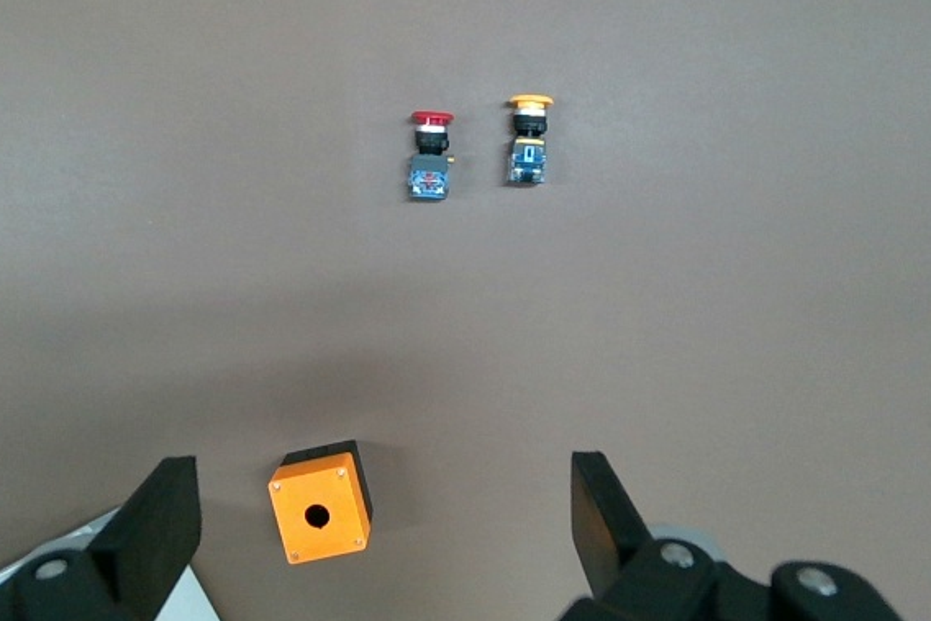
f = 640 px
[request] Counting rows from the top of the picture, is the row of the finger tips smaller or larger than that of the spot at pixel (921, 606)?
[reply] smaller
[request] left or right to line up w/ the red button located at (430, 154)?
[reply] right
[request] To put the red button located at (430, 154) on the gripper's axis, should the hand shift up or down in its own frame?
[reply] up
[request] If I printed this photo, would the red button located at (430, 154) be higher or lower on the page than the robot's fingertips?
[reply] higher
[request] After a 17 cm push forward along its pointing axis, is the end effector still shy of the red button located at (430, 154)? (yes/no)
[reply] yes
